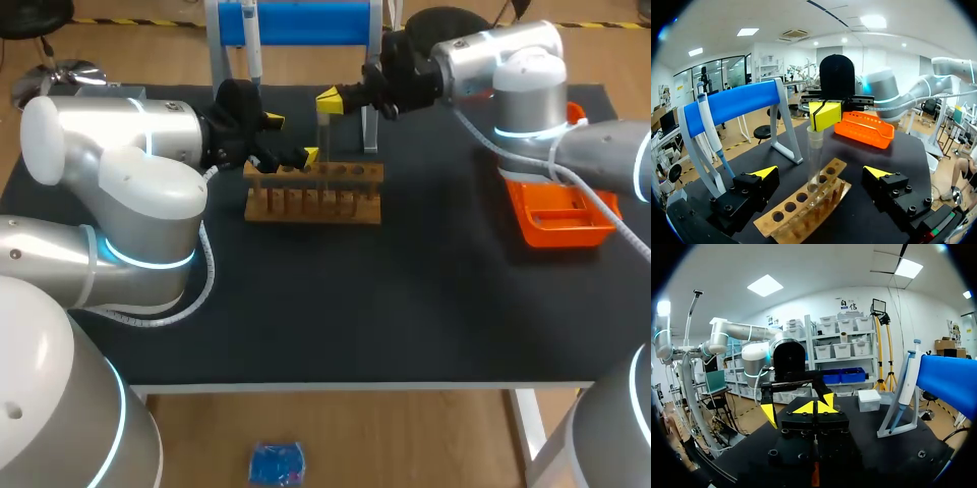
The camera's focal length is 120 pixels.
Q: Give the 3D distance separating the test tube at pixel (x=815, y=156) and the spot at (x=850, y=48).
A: 19.3 ft
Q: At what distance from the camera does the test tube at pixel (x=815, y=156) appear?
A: 0.5 ft
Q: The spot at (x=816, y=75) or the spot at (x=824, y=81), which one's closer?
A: the spot at (x=824, y=81)
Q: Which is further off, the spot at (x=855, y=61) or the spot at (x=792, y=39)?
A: the spot at (x=855, y=61)
